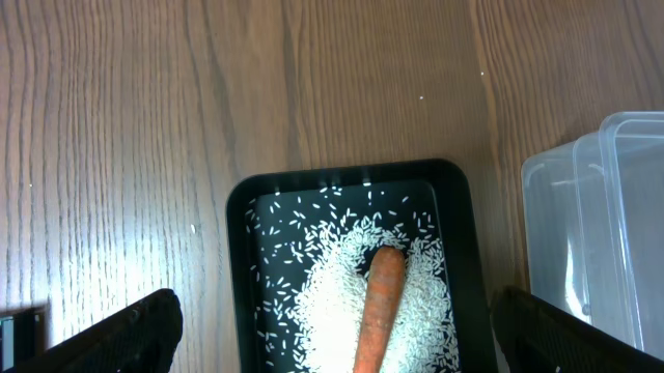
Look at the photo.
is the spot at (177, 293) closer than 54 cm to the camera

Yes

Can you tell me which is farther away, the spot at (431, 249) or the spot at (115, 250)?

The spot at (431, 249)

depth from camera for the spot at (236, 305)
[cm]

Approximately 24.1 cm

Give me the range from the camera to the spot at (371, 245). [cm]

Approximately 28.8 cm

How far off is the spot at (215, 249) from the spot at (177, 293) (cm)?

Approximately 4.3 cm

